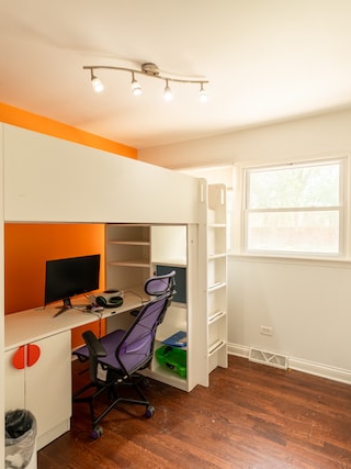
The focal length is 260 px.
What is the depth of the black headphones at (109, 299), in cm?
236.9
